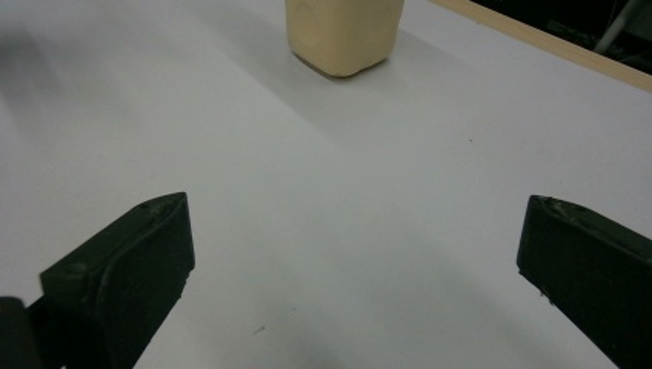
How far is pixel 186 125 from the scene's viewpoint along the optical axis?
0.830 ft

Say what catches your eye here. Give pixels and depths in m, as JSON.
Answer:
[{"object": "cup", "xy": [345, 29], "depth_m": 0.256}]

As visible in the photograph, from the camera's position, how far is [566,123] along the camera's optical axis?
0.886ft

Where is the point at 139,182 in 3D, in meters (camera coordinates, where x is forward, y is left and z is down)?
(0.217, 0.121, -0.001)

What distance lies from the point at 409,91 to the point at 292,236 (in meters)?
0.17

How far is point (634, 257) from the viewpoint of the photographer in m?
0.06

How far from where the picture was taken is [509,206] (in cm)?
21.5

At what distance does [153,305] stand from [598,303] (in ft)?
0.30

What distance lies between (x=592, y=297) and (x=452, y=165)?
0.569 feet

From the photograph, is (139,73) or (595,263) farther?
(139,73)

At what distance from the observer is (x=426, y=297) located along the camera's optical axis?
0.17 meters

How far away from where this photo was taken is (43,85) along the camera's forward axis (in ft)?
0.91

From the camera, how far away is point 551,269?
7.9 cm

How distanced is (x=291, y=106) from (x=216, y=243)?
130 mm

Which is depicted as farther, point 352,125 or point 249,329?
point 352,125

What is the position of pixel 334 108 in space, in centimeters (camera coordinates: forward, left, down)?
(27.2, -0.7, -6.1)

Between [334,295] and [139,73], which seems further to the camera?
[139,73]

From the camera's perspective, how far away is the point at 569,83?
30.7 centimetres
